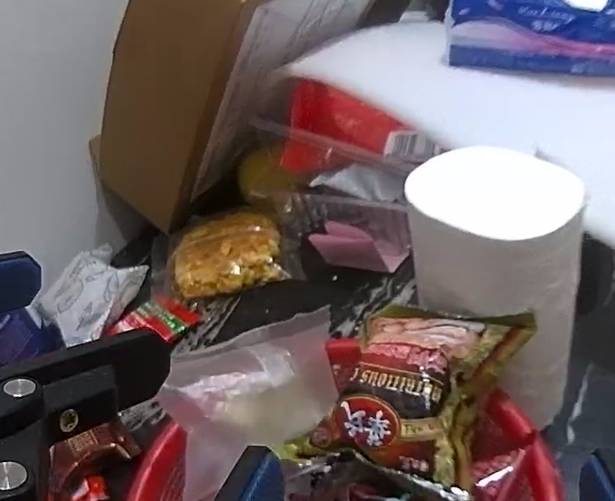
The depth of the surface at (64,171) is 460 mm.
In the depth comparison of the surface at (470,359) and the surface at (71,216), the closer one is the surface at (470,359).
Along the camera's viewing axis, the surface at (528,23) is 359 mm out.
